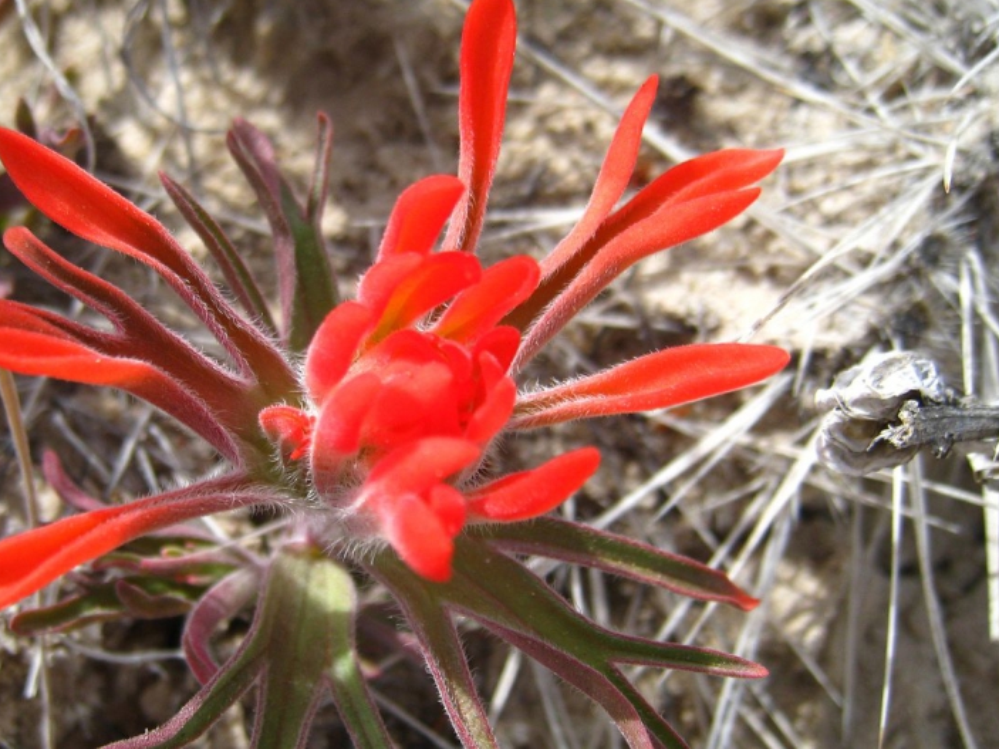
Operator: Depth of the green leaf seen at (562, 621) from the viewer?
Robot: 12.0 centimeters
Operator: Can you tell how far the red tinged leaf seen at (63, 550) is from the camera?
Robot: 9.9 centimeters
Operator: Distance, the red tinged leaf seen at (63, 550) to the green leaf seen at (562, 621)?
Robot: 4.8 centimeters
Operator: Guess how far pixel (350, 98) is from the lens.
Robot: 17.9 centimeters
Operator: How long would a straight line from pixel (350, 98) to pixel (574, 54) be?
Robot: 3.2 centimeters
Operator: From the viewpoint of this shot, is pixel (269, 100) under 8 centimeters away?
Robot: no
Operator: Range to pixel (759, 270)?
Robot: 16.6 centimeters
